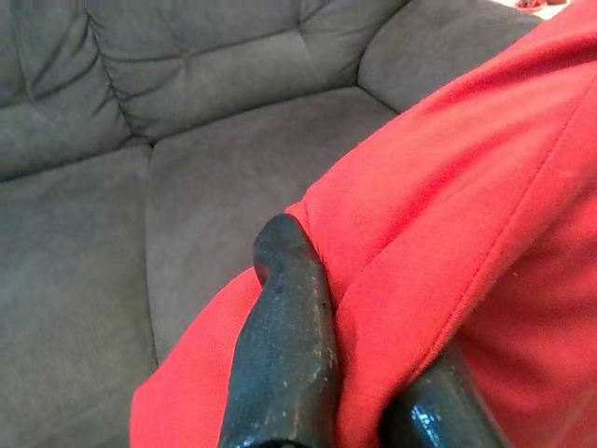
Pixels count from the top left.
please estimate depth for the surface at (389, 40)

Its depth is about 71.0 centimetres.

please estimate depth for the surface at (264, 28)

Its depth is about 69.6 centimetres.

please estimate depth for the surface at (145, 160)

Its depth is about 68.4 centimetres.

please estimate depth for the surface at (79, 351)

Its depth is about 41.7 centimetres.

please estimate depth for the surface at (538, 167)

Its depth is about 6.3 centimetres.

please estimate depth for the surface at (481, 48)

Its depth is about 55.9 centimetres.

